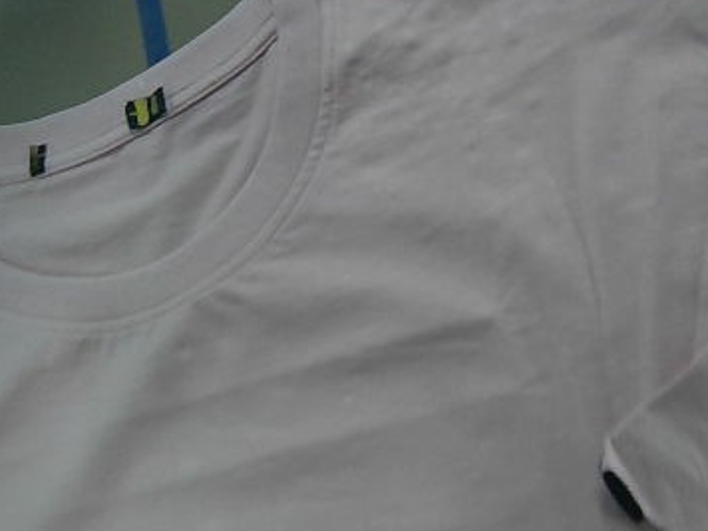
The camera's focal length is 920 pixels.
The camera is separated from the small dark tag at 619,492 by 9.5 inches.
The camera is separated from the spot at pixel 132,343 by 12.4 inches.
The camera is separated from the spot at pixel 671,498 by 9.4 inches.
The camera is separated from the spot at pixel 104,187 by 13.2 inches.
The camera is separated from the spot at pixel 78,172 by 13.4 inches.
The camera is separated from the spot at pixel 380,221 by 11.5 inches.
